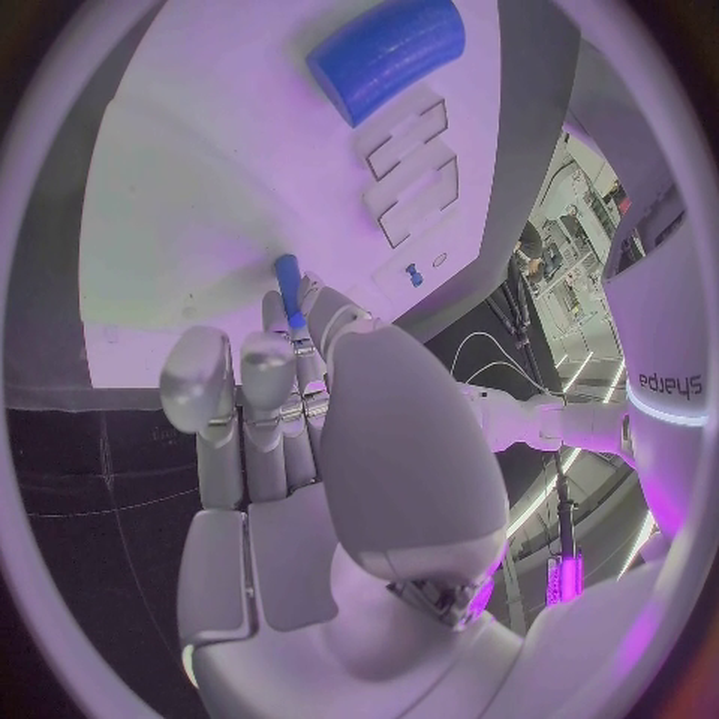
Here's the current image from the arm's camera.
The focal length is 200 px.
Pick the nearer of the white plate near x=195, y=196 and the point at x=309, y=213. white plate near x=195, y=196
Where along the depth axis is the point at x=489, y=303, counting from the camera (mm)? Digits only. 657
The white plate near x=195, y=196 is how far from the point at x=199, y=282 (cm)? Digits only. 5.3
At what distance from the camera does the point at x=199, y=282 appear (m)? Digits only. 0.113
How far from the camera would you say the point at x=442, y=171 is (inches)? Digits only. 4.3
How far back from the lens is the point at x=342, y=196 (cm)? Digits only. 11.9
